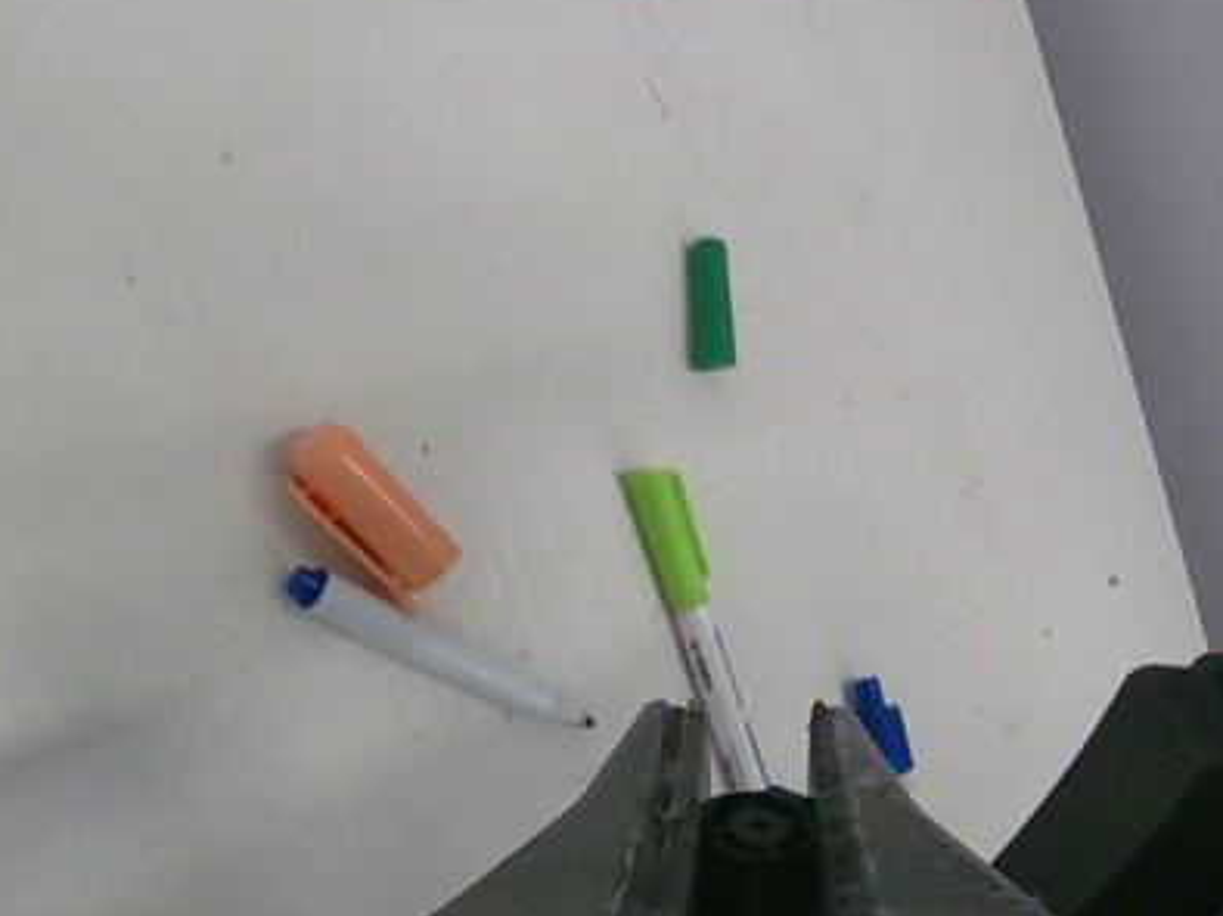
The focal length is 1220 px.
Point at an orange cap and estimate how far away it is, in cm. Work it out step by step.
Pixel: (342, 482)
Edge pixels: (298, 436), (434, 582)
Span in pixels = sqrt((434 - 298)^2 + (582 - 436)^2) = 200 px
Actual span: about 4.2 cm
Distance from the camera = focal length * actual span / span in pixels = 1220 * 4.2 / 200 = 25.6 cm
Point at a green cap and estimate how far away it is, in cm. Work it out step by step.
Pixel: (653, 489)
Edge pixels: (649, 471), (694, 606)
Span in pixels = sqrt((694 - 649)^2 + (606 - 471)^2) = 142 px
Actual span: about 4.0 cm
Distance from the camera = focal length * actual span / span in pixels = 1220 * 4.0 / 142 = 34.4 cm
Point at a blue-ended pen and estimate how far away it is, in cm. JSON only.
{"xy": [342, 607], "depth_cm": 26.3}
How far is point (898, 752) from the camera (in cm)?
39.6
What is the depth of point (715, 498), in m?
0.368
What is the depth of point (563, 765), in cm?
31.0
